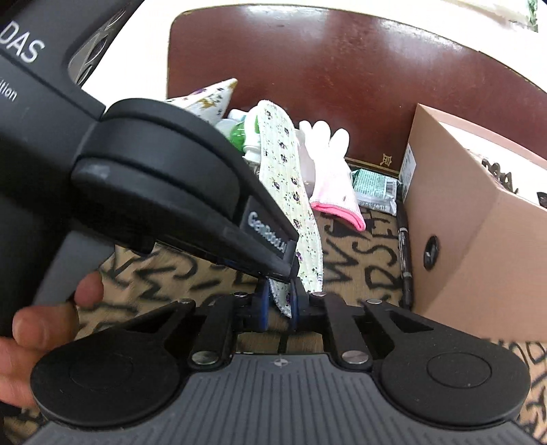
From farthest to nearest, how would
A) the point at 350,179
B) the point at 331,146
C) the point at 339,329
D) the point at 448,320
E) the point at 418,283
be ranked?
the point at 331,146, the point at 350,179, the point at 418,283, the point at 448,320, the point at 339,329

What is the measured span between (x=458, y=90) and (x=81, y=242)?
413 mm

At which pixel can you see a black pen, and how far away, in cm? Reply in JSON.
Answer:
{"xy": [405, 253], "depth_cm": 21.0}

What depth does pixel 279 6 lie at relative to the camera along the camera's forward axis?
0.275 metres

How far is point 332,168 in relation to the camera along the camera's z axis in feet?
0.825

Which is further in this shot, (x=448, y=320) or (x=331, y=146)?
(x=331, y=146)

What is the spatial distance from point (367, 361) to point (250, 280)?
13.5cm

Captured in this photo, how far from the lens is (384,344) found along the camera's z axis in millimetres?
66

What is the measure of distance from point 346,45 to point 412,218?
24.7 centimetres

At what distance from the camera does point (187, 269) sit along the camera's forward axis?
0.598ft

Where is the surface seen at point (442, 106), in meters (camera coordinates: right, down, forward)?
(0.227, -0.161, 0.279)

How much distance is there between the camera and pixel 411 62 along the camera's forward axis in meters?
0.264

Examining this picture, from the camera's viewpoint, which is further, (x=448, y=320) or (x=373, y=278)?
(x=373, y=278)

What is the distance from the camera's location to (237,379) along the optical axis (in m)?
0.049

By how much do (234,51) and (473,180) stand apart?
14.54 inches

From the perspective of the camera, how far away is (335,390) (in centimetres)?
4.6

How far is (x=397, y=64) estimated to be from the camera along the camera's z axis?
0.273 meters

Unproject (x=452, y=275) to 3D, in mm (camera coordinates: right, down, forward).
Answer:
(100, 31, 122)
